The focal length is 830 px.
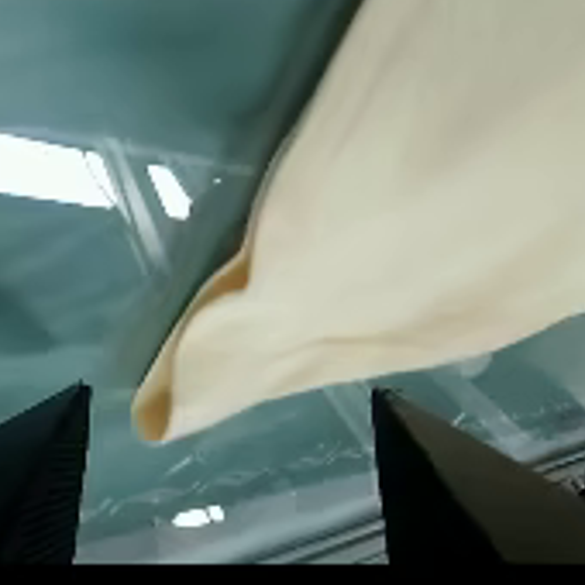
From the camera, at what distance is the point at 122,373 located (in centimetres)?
20.9

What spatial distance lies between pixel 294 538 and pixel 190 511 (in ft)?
0.370

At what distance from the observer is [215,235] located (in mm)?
187

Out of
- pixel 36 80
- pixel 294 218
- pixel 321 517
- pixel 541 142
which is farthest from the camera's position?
pixel 321 517

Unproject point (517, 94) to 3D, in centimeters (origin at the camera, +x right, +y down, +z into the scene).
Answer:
(5.7, -5.0, 21.3)

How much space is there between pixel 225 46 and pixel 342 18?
0.026 m

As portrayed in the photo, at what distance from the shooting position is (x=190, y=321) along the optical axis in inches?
7.96

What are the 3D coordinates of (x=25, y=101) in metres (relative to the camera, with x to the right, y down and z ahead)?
(-0.043, -0.031, 0.131)

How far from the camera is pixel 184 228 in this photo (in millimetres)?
179

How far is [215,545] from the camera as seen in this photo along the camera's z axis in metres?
0.351

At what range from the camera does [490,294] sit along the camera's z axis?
306 millimetres

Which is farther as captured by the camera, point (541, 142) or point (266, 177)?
point (541, 142)

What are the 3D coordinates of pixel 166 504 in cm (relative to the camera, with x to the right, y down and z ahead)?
(-4.4, 7.4, 28.8)

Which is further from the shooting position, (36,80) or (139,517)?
(139,517)

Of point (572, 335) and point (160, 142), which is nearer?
point (160, 142)

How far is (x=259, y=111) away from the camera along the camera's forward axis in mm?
165

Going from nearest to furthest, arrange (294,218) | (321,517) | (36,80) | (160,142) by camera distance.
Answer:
(36,80)
(160,142)
(294,218)
(321,517)

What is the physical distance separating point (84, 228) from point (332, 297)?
0.091 m

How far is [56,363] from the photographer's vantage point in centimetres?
18.9

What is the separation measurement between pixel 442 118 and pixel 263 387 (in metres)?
0.099

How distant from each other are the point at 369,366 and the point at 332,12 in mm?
158

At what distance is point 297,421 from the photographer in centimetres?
29.8
